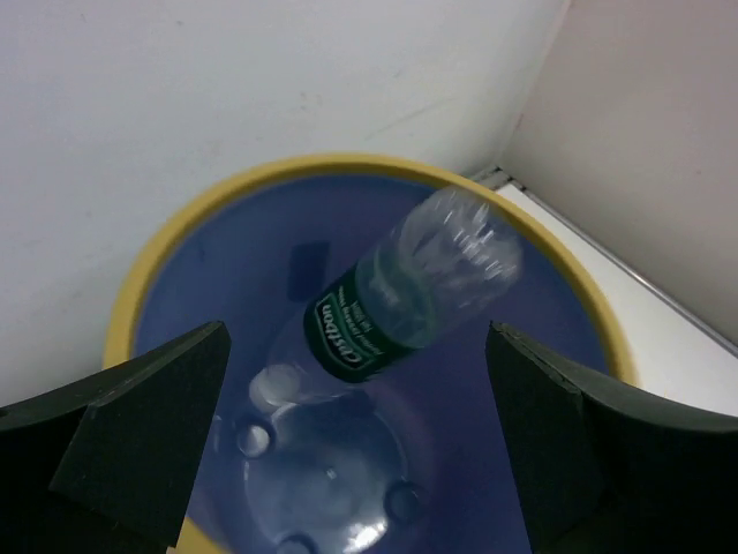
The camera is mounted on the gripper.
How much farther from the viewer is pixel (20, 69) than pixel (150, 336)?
Approximately 1.9 inches.

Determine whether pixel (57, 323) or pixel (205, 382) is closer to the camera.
Pixel (205, 382).

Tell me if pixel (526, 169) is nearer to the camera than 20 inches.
No.

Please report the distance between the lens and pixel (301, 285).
Approximately 13.8 inches.

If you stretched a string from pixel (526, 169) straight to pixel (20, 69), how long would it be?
Approximately 29.6 inches.

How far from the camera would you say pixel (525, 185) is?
Approximately 33.3 inches.

